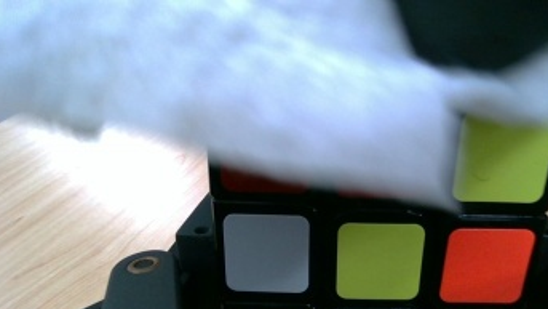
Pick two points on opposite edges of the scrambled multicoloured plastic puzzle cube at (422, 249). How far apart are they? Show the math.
True span ~ 6.5 cm
Endpoints: (218, 249), (537, 249)
Apparent span = 537 - 218 = 319 px
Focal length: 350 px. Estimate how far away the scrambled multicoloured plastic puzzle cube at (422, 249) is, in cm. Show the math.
Distance = focal length * true span / apparent span = 350 * 6.5 / 319 = 7.1 cm
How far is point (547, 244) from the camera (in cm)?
7.2
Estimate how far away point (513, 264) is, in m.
0.070
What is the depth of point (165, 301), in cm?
5.9
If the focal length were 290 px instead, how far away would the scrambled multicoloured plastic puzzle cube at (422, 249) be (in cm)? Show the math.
Distance = focal length * true span / apparent span = 290 * 6.5 / 319 = 5.9 cm
